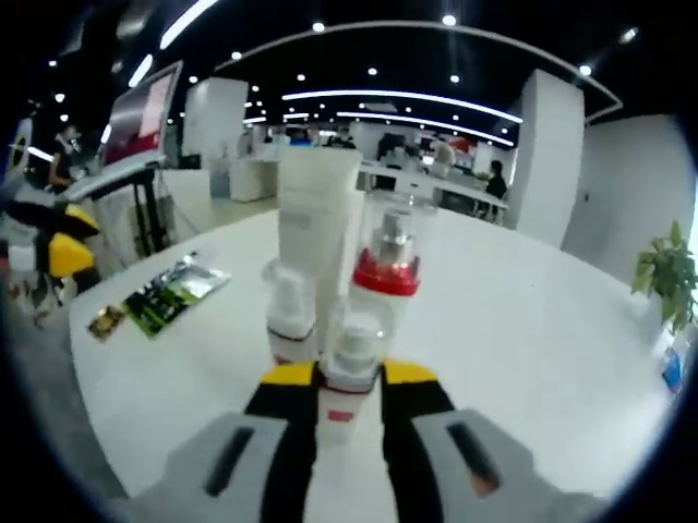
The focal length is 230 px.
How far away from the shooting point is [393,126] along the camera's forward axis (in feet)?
14.708

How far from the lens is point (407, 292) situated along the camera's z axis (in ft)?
0.382

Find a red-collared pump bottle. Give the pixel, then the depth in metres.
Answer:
(388,267), 0.117 metres

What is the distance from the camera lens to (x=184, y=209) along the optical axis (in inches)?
62.73

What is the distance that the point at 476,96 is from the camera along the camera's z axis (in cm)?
306.8

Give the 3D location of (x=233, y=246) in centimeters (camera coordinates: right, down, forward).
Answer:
(-22.8, -2.6, 40.9)

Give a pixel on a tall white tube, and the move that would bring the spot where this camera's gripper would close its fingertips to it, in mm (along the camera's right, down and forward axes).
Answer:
(316,234), offset (-31, -71, 9)

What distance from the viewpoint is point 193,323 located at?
0.719 feet

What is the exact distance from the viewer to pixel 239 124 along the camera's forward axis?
3442 millimetres

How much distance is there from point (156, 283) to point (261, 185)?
138.70 inches

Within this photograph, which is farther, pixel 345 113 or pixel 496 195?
pixel 345 113

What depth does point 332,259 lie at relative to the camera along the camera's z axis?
0.141 meters

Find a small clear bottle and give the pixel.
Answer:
(351, 354)

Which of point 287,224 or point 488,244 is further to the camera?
point 488,244

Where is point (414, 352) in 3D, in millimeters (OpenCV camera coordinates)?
(71, 101, 228)

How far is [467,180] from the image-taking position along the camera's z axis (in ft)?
10.726

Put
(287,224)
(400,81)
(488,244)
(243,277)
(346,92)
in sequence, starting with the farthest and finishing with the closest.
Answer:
(346,92), (400,81), (488,244), (243,277), (287,224)

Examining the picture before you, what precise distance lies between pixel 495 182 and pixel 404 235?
347.4 centimetres

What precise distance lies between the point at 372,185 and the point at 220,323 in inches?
135.14

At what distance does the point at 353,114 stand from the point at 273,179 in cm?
266.4
